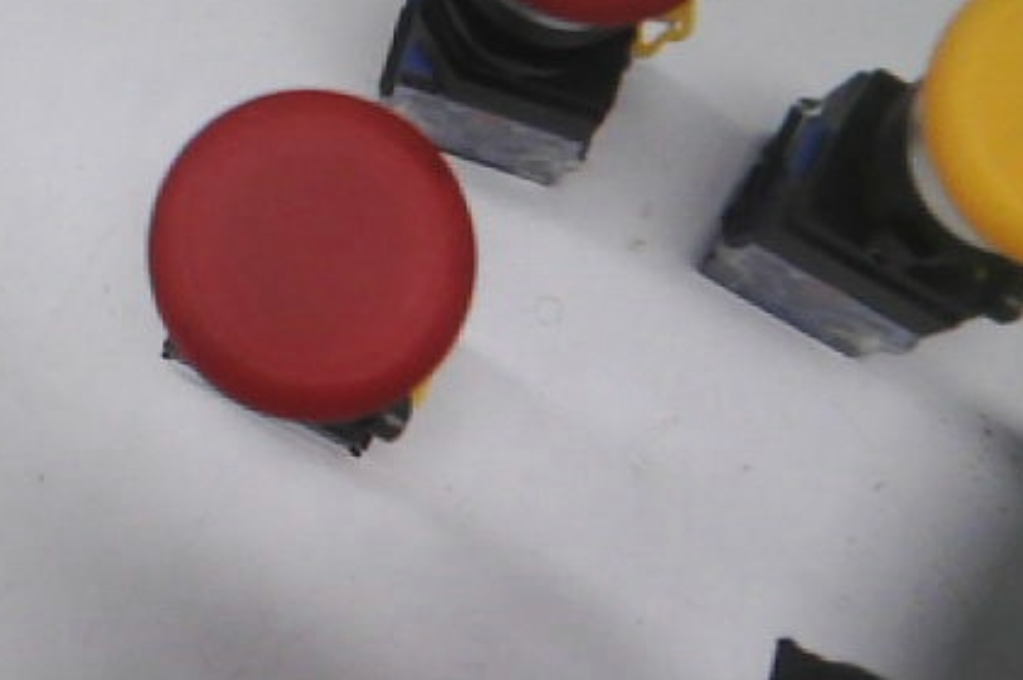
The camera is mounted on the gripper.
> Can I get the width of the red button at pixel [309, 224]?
1.5 inches
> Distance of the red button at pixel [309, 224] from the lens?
5.4 inches
